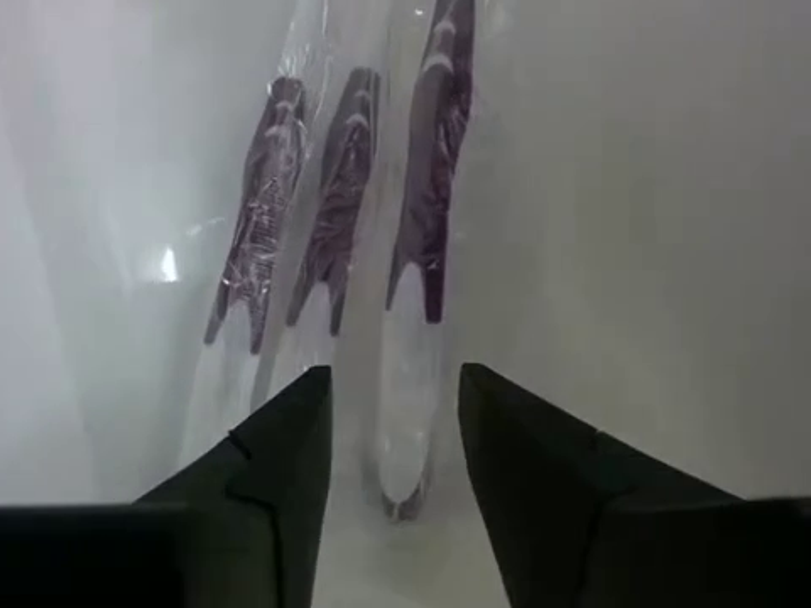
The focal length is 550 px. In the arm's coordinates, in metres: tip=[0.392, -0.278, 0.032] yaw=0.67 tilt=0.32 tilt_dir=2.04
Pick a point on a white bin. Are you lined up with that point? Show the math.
White bin: pixel (696, 254)
Going straight down, the gripper lands at: (394, 378)
Offset right in the picture: about 0.078 m
Offset up in the picture: about 0.030 m
Picture right, in the arm's axes = (cos(yaw), sin(yaw)) = (cos(0.67), sin(0.67)) = (0.784, 0.621)
Picture up, in the arm's axes = (-sin(yaw), cos(yaw)) = (-0.621, 0.784)
Move = offset right * picture right + offset up * picture up = 0.078 * (0.784, 0.621) + 0.030 * (-0.621, 0.784) = (0.043, 0.072) m
Goal = tip + move = (0.392, -0.278) + (0.043, 0.072) = (0.435, -0.206) m
Length of the move = sqrt(0.043^2 + 0.072^2) = 0.084 m
Lined up (within 0.02 m)? 0.084 >= 0.02, so no
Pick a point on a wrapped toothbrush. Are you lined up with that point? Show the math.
Wrapped toothbrush: pixel (413, 254)
Going straight down, the gripper lands at: (394, 378)
Offset right in the picture: about 0.003 m
Offset up in the picture: about 0.028 m
Picture right, in the arm's axes = (cos(yaw), sin(yaw)) = (cos(0.67), sin(0.67)) = (0.784, 0.621)
Picture up, in the arm's axes = (-sin(yaw), cos(yaw)) = (-0.621, 0.784)
Move = offset right * picture right + offset up * picture up = 0.003 * (0.784, 0.621) + 0.028 * (-0.621, 0.784) = (-0.015, 0.024) m
Goal = tip + move = (0.392, -0.278) + (-0.015, 0.024) = (0.377, -0.254) m
Length of the move = sqrt((-0.015)^2 + 0.024^2) = 0.028 m
Lined up (within 0.02 m)? 0.028 >= 0.02, so no
